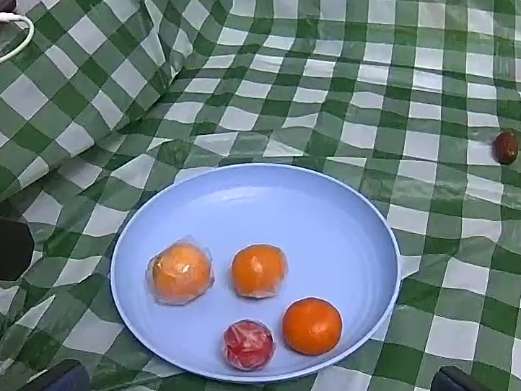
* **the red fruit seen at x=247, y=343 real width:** 3.1 centimetres.
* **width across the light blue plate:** 19.8 centimetres.
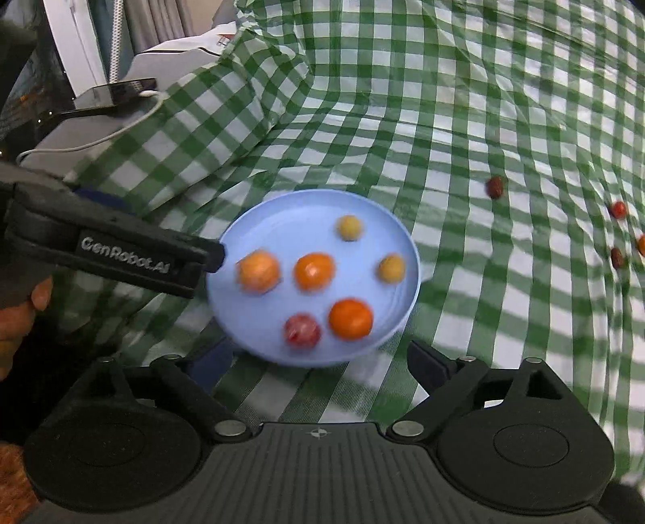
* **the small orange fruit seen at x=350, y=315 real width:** 3.7 centimetres.
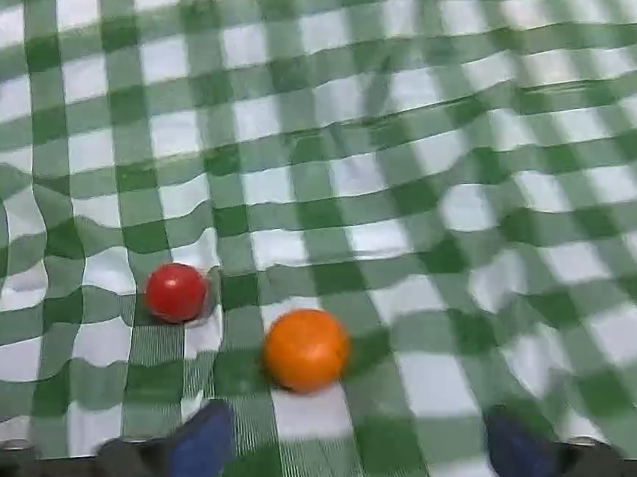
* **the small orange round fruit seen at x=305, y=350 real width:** 3.7 centimetres.
